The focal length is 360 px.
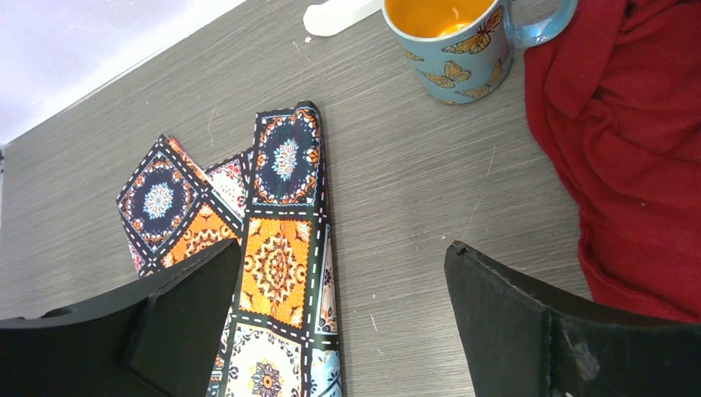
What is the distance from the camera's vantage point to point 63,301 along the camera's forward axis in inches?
21.82

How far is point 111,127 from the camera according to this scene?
566 millimetres

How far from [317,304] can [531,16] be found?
327mm

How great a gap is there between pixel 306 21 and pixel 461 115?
0.726ft

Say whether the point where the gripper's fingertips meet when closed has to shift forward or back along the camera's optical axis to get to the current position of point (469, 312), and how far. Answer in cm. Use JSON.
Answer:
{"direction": "back", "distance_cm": 3.2}

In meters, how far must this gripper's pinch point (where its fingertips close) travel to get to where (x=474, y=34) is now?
0.18

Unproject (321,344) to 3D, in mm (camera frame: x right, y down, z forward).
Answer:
(-22, 131, 330)

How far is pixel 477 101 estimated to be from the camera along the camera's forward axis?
0.33 meters

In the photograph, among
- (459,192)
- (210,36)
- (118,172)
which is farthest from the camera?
(118,172)

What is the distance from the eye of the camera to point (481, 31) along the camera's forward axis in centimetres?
23.6

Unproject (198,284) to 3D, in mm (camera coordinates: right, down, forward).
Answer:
(-45, 25, 108)

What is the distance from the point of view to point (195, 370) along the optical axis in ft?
0.35

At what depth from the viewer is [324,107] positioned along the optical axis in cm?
39.8

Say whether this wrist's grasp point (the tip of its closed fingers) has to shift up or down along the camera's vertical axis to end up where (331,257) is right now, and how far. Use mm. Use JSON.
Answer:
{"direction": "down", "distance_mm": 36}

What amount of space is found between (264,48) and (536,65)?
0.31 m

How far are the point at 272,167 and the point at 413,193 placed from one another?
0.534 ft

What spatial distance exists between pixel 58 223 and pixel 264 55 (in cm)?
46.1

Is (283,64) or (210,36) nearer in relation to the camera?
(283,64)

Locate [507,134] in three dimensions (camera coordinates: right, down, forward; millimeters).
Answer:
(142, -60, 315)

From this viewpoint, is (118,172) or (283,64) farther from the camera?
(118,172)

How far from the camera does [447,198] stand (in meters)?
0.33

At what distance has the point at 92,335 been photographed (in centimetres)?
6.3

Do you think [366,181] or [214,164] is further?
[214,164]

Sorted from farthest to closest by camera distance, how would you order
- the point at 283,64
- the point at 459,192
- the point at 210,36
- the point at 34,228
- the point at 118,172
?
the point at 34,228, the point at 118,172, the point at 210,36, the point at 283,64, the point at 459,192

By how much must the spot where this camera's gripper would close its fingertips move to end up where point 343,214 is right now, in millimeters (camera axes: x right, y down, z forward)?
(0, -6, 220)

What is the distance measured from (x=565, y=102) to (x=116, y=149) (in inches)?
23.53

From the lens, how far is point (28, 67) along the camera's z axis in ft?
1.77
